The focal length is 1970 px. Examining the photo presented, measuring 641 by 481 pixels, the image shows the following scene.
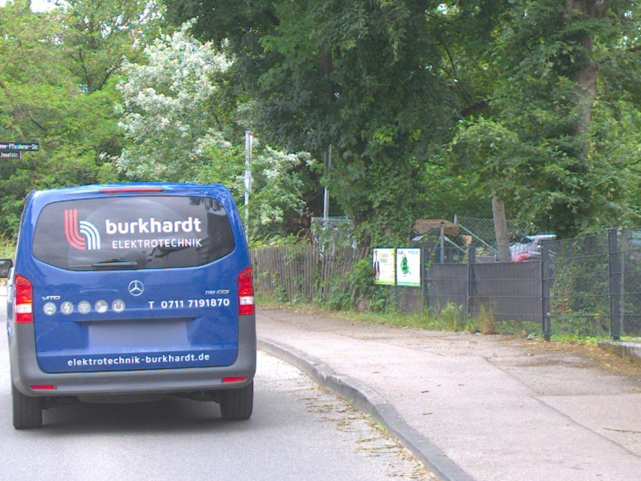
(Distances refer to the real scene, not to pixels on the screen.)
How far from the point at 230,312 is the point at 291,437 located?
38.9 inches

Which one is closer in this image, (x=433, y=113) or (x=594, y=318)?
(x=594, y=318)

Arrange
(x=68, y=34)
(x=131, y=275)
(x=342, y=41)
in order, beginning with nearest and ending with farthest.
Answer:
1. (x=131, y=275)
2. (x=342, y=41)
3. (x=68, y=34)

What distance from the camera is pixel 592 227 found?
24.3 meters

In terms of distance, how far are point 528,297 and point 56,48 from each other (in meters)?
32.6

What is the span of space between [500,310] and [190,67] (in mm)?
25908

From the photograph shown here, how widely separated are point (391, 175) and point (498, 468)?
657 inches

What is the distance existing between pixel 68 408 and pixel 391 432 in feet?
8.22

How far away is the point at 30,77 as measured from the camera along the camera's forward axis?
55.2 m

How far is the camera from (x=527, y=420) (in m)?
14.0

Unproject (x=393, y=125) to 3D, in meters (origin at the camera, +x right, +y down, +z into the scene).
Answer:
(1.03, -1.60, 27.94)

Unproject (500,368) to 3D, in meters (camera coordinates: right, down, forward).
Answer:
(1.64, 1.15, 18.02)

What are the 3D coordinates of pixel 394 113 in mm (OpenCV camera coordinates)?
(1045, -1786, 27976)

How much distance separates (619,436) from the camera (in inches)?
515

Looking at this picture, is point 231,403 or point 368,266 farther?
point 368,266

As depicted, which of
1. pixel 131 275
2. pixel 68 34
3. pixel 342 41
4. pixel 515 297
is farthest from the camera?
pixel 68 34

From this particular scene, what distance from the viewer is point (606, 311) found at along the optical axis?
24008 millimetres

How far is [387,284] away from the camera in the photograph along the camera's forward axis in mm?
28100

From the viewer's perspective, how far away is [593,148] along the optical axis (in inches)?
954

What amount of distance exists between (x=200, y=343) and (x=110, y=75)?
52.1 metres

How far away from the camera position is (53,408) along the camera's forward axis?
14509mm

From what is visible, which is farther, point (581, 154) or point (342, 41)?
point (342, 41)

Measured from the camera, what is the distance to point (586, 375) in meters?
17.3
